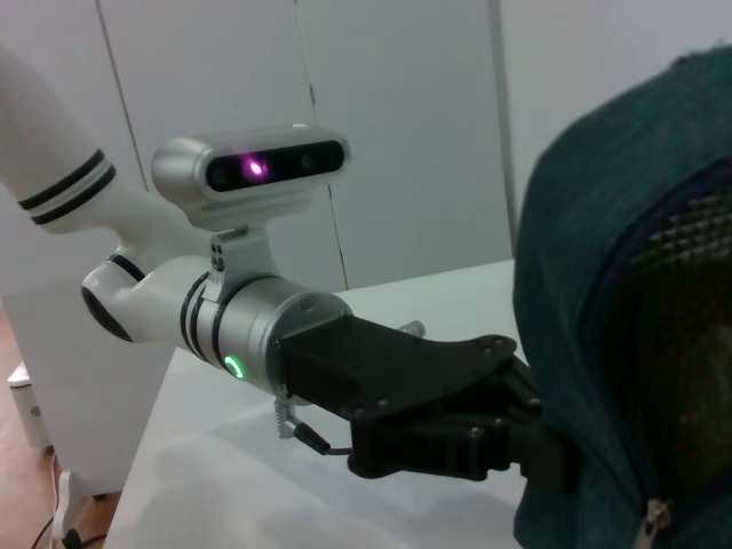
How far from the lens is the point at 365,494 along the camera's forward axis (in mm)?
402

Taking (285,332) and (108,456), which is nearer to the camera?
(285,332)

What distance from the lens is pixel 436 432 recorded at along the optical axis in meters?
0.26

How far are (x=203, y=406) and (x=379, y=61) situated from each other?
82.5 cm

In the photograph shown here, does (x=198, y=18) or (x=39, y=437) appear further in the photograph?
(x=39, y=437)

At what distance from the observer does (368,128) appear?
123.7 cm

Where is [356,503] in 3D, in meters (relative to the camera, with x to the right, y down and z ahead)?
(-0.010, 0.129, 0.395)

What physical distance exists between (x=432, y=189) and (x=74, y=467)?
3.329 ft

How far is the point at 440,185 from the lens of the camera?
127.9 cm

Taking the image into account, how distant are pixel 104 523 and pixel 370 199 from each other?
0.94 meters

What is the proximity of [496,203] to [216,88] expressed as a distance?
542 millimetres

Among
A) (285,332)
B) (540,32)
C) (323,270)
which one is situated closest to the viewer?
(285,332)

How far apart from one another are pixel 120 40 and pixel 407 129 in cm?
50.5

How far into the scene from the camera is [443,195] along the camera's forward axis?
1286mm

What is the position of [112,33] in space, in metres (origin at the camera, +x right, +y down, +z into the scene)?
(-0.434, -0.404, 1.162)

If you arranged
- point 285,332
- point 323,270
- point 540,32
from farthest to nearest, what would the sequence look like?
point 323,270
point 540,32
point 285,332

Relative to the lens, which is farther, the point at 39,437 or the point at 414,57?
the point at 39,437

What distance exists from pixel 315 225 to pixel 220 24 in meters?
0.40

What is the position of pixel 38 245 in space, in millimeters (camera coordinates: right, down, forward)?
(-648, -61, 1350)

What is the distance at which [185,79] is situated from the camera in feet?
3.91

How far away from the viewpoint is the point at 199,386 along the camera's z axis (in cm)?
56.6

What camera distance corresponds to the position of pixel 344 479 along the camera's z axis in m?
0.42

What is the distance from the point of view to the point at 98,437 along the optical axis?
5.027ft
